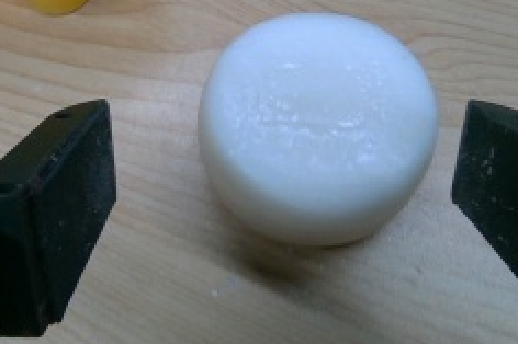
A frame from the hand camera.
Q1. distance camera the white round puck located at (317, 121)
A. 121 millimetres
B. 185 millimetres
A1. A. 121 millimetres

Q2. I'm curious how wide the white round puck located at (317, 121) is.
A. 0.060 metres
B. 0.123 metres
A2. A. 0.060 metres

